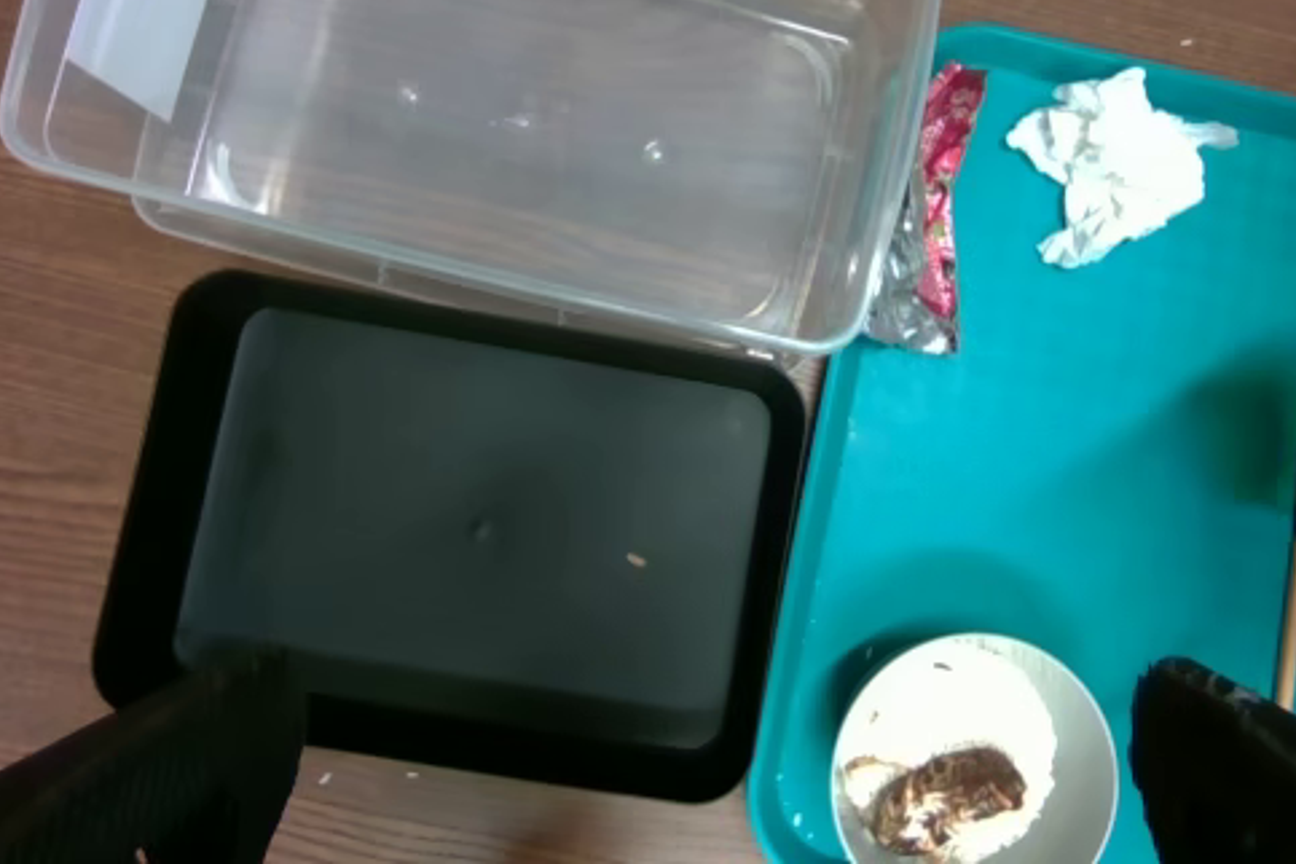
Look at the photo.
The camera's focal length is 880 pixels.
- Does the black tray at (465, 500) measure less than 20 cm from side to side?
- No.
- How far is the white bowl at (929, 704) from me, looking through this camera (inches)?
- 15.4 in.
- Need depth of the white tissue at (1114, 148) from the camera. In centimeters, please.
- 40.2 cm.
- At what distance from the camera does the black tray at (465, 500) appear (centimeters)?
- 39.6 cm.
